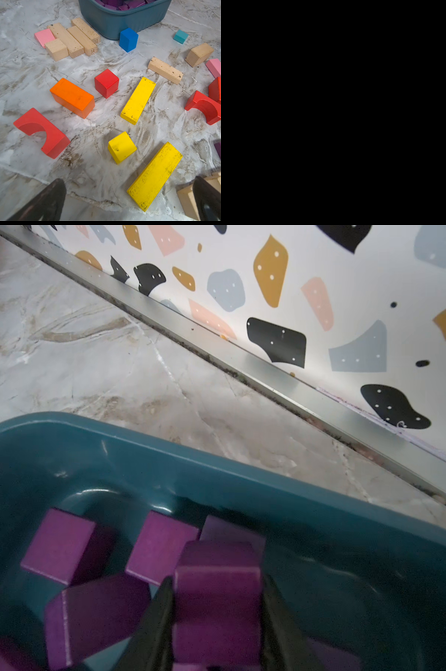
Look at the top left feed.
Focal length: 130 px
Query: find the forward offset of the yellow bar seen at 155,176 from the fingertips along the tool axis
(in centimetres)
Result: That'd be 5.1 centimetres.
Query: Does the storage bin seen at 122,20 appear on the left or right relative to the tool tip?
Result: Hmm, left.
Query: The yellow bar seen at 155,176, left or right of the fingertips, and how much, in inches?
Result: From here, 1.3 inches right.
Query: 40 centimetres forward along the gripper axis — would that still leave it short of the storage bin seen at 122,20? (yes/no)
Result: No.
